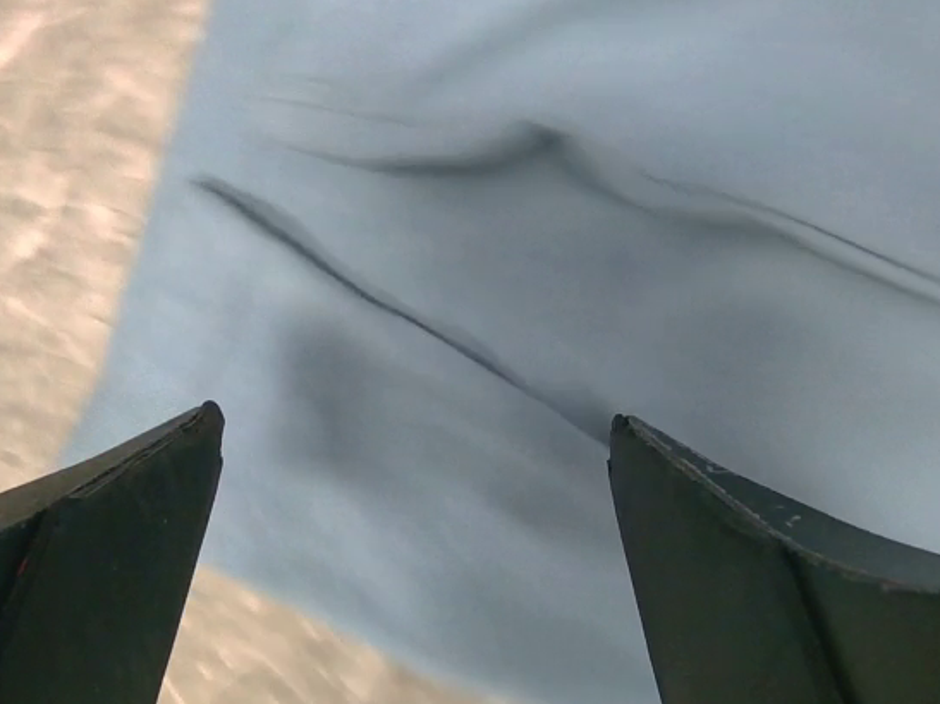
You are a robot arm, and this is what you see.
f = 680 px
Tell me the sideways offset of the cloth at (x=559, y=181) relative to the end effector.
Answer:
Right: 1.3 inches.
how far do I still have to push forward to be even with the cloth
Answer:
2.0 inches.
